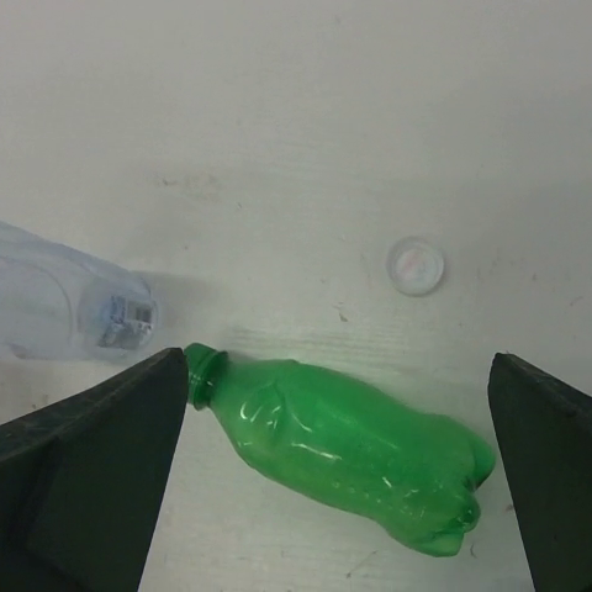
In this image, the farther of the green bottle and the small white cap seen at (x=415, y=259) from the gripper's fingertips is the small white cap.
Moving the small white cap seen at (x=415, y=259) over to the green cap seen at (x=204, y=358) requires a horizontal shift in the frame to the left.
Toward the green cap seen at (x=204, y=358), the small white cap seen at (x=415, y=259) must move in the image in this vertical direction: down.
